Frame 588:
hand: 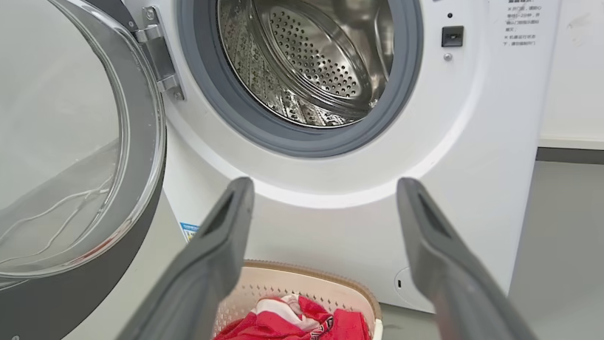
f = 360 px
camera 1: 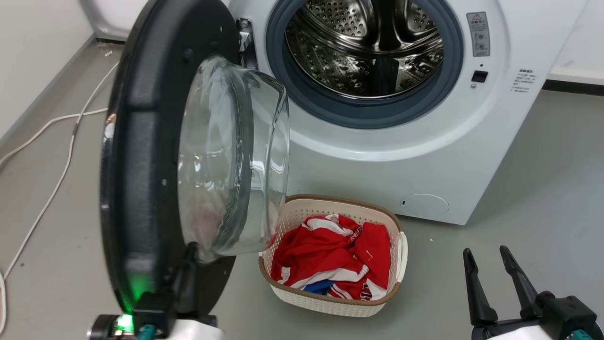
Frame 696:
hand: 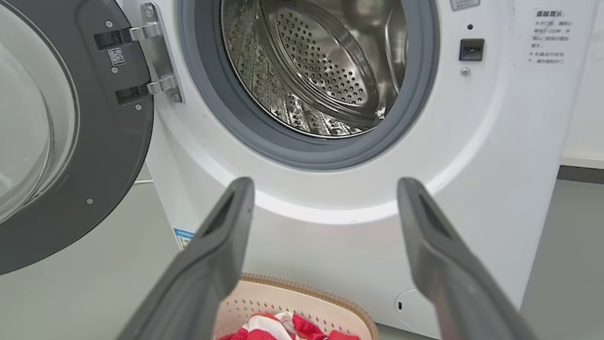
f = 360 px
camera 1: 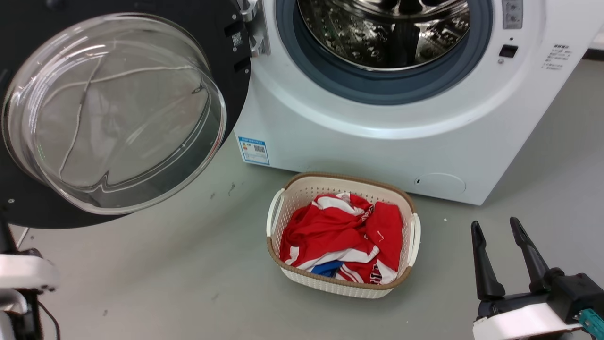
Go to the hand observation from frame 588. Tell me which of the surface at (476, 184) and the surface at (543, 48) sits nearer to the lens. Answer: the surface at (543, 48)
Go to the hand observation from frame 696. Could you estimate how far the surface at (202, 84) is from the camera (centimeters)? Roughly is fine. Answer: 54cm
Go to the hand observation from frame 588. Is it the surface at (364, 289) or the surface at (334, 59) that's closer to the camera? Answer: the surface at (364, 289)
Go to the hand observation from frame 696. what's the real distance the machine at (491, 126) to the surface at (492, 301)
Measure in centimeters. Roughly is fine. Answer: 35cm
